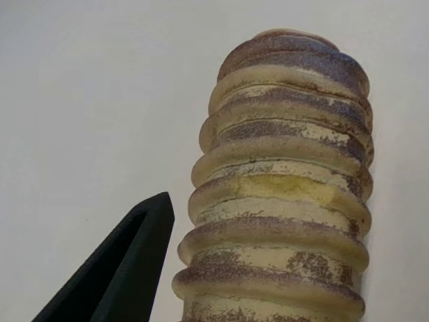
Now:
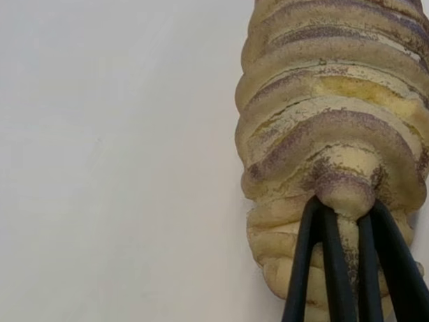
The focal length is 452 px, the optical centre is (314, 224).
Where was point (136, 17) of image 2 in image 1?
[115, 102]
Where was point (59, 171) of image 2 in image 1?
[48, 251]
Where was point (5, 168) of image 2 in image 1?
out of view
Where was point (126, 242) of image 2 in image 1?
hidden
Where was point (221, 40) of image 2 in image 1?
[193, 118]
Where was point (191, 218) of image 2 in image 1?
hidden
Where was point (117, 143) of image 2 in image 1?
[101, 221]
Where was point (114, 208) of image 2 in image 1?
hidden
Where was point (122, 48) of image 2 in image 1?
[103, 132]
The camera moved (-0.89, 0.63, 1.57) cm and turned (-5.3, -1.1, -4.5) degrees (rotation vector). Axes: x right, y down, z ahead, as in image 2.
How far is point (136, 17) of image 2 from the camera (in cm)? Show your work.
In image 1: (115, 102)
Lens distortion: small
Corrected for the turn = (115, 102) rotated by (5.3, 1.1, 4.5) degrees = (131, 42)
Parallax in y = 42 − 17 = 25 px
Pixels from centre = 42 − 224 = -182 px
Depth = (focal length × move down − pixels from centre × move ahead) / parallax = (452 × 0.63 − (-182) × 1.57) / 25 = (284.76 − (-285.74)) / 25 = 570.5 / 25 = 22.8 cm
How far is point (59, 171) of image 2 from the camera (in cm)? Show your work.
In image 1: (48, 251)
Lens distortion: small
Corrected for the turn = (48, 251) rotated by (5.3, 1.1, 4.5) degrees = (60, 189)
Parallax in y = 189 − 171 = 18 px
Pixels from centre = 189 − 224 = -35 px
Depth = (focal length × move down − pixels from centre × move ahead) / parallax = (452 × 0.63 − (-35) × 1.57) / 18 = (284.76 − (-54.95)) / 18 = 339.71 / 18 = 18.9 cm
